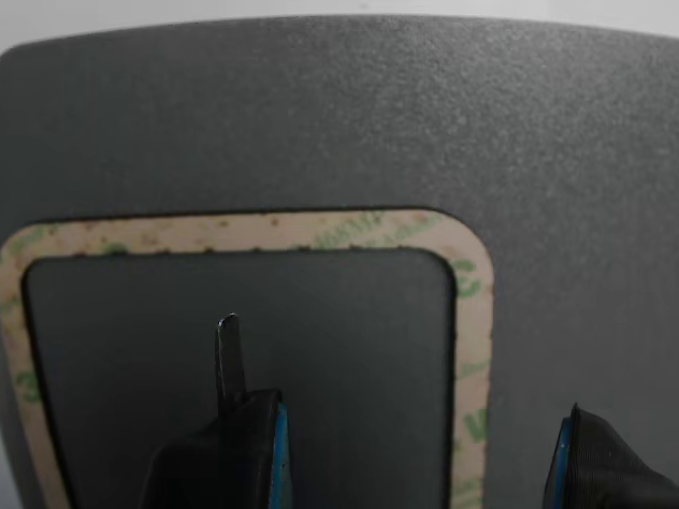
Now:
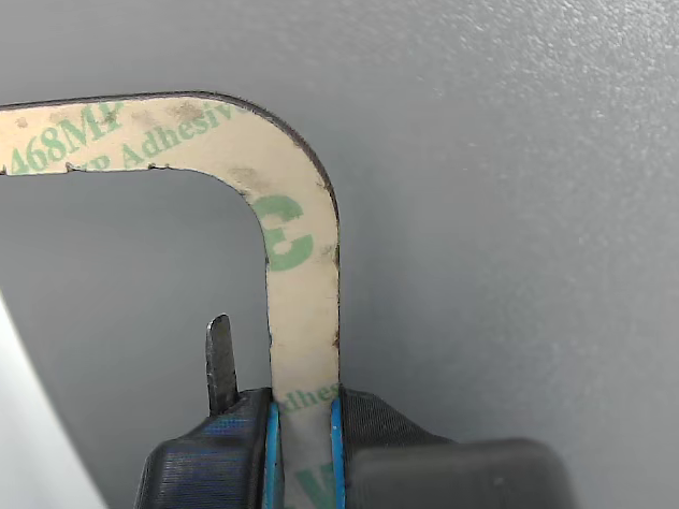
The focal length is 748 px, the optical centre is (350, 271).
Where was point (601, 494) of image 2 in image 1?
out of view
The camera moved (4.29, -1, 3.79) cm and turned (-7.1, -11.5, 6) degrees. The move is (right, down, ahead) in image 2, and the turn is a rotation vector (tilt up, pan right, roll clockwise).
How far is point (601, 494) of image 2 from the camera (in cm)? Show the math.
Match in image 1: out of view, so can't triangulate
Depth by eye ≈ 20.9 cm
